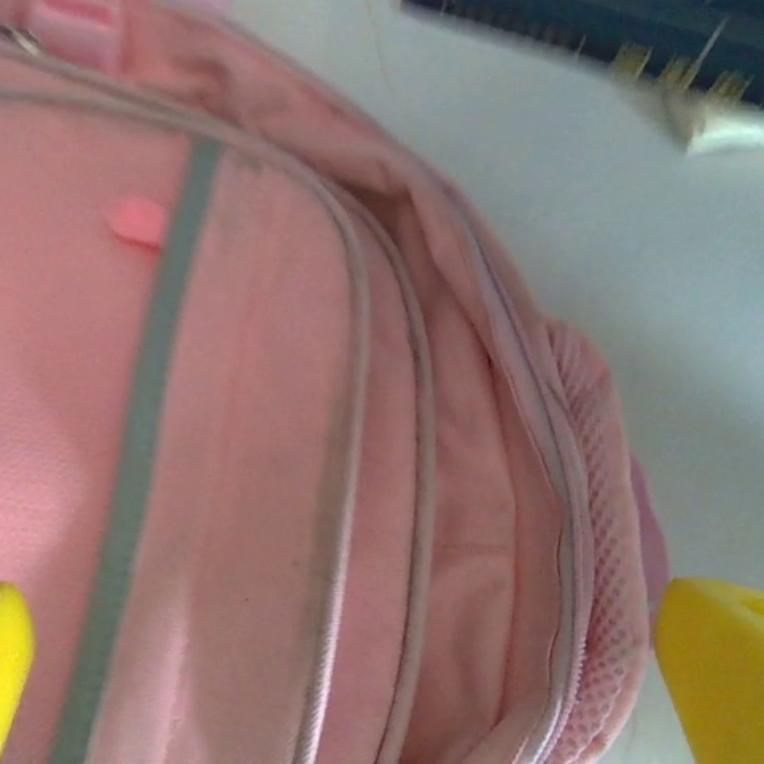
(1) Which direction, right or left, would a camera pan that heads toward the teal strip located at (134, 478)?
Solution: left
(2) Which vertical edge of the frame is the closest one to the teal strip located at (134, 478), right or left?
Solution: left
